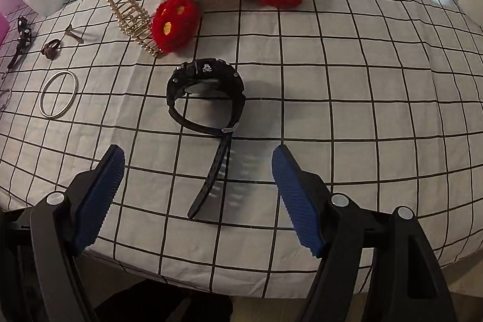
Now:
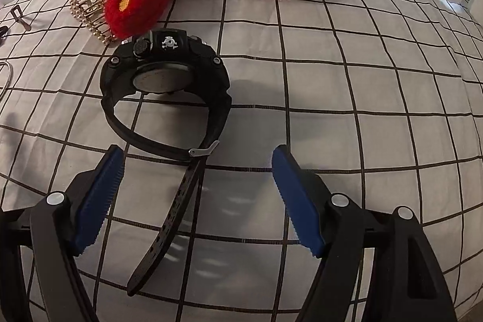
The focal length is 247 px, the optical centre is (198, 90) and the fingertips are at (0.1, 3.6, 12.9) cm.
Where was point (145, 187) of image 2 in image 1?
[196, 153]
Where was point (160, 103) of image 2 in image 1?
[200, 99]
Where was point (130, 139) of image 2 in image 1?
[184, 123]
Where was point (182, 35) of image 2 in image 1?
[214, 63]
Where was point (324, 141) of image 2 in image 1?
[307, 121]
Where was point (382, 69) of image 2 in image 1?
[356, 67]
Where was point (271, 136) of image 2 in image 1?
[273, 117]
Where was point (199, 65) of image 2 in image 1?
[224, 78]
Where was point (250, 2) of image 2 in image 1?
[258, 16]
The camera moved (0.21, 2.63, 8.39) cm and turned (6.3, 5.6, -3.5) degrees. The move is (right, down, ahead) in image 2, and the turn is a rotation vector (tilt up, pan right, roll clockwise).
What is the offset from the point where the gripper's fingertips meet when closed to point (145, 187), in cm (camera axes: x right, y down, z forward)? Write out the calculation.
Match in image 1: (196, 153)
Lens distortion: too large to triangulate
Depth by eye ≈ 12.8 cm
Right of the camera ≈ -2.9 cm
Down from the camera ≈ 5.4 cm
Offset = (right, down, depth) − fingertips = (-2.9, 5.4, 12.8) − (0.1, 3.6, 12.9) = (-3.0, 1.8, -0.1) cm
If I closed now, would that point be between the fingertips? maybe
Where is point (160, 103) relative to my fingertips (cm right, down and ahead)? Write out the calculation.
Match in image 1: (200, 99)
Lens distortion: small
Corrected for the turn = (200, 99) rotated by (-6.3, -5.6, 3.5) degrees = (174, 126)
Shift in y = 126 − 103 = 23 px
Pixels from centre = 126 − 90 = 36 px
Depth = (focal length × move down − pixels from centre × move ahead) / shift = (247 × 2.63 − 36 × 8.39) / 23 = (649.61 − 302.04) / 23 = 347.57 / 23 = 15.1 cm
Right of the camera = (x − centre x) × depth / focal length = (160 − 198) × 15.1 / 247 = -2.3 cm
Down from the camera = (y − centre y) × depth / focal length = (103 − 90) × 15.1 / 247 = 0.8 cm
Offset = (right, down, depth) − fingertips = (-2.3, 0.8, 15.1) − (0.1, 3.6, 12.9) = (-2.4, -2.8, 2.2) cm
If I closed now, would that point be between the fingertips? no
